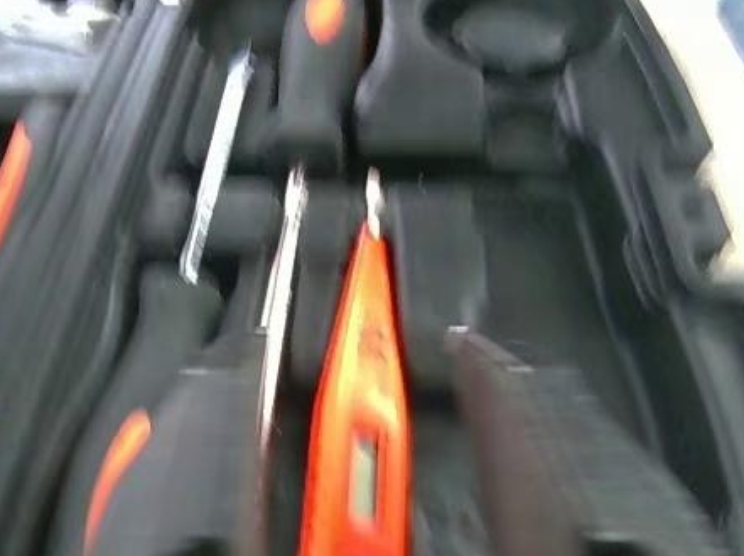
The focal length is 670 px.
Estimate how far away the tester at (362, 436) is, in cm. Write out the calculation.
Physical span ≈ 1.8 cm
Edge pixels: (310, 433), (409, 439)
Span in pixels = √((409 - 310)² + (439 - 433)²) = 99 px
Distance = focal length × physical span / span in pixels = 670 × 1.8 / 99 = 12.2 cm
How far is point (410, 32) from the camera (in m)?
0.201
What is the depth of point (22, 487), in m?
0.121
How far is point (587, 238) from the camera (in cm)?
16.7
